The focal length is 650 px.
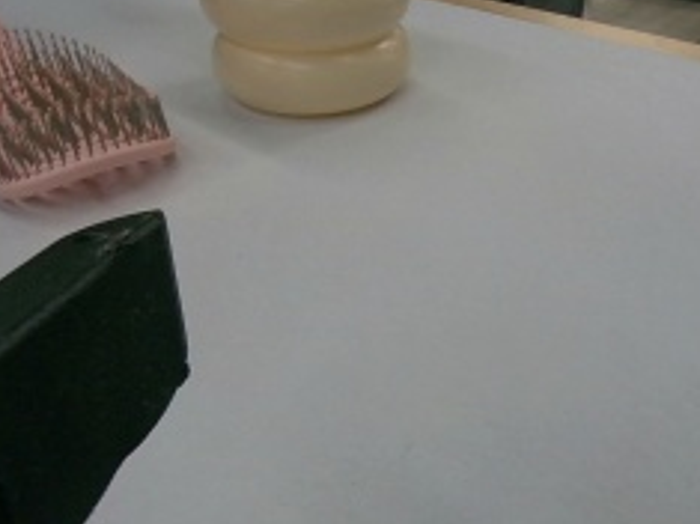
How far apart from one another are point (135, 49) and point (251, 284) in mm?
264

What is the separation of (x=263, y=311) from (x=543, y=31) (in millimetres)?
325

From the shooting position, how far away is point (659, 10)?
2.858 m

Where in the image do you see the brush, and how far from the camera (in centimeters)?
(49, 111), 29.2 centimeters

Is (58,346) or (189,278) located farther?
(189,278)

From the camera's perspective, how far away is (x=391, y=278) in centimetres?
22.1

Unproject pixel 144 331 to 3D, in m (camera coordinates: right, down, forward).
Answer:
(-0.024, 0.008, 0.083)

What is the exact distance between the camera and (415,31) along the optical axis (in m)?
0.438

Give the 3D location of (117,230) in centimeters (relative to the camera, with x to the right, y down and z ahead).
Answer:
(-2.8, -0.4, 8.4)

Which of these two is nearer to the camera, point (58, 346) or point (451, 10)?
point (58, 346)

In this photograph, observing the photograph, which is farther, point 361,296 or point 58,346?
point 361,296

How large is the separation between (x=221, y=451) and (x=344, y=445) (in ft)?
0.099

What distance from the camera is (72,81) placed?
11.98 inches

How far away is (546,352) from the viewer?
0.186 metres

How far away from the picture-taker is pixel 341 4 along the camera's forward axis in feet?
0.963

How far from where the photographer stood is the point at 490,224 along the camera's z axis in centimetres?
24.3

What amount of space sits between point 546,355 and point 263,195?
13.8 cm

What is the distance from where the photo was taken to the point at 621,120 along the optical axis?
0.312 m
